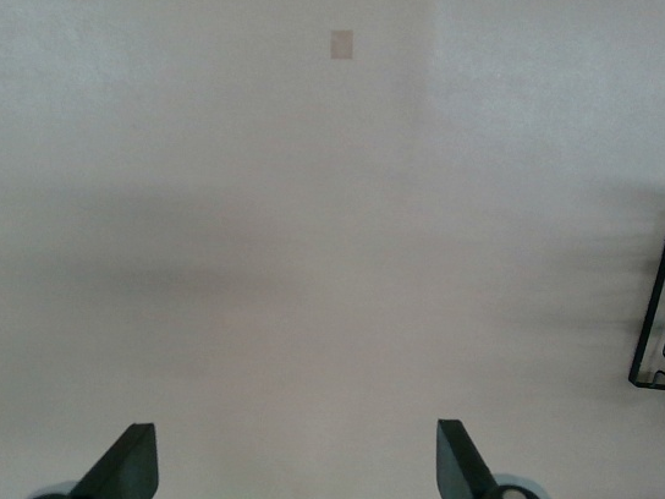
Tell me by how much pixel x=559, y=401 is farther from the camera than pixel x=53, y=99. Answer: approximately 0.081 m
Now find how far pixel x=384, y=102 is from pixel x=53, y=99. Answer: approximately 0.378 m
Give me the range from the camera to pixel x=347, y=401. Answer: approximately 0.623 m
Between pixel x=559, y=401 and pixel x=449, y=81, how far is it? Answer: approximately 0.430 m
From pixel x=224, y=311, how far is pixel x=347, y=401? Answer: approximately 0.201 m
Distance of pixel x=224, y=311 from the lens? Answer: approximately 0.595 m
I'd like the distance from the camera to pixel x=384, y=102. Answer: approximately 0.532 m
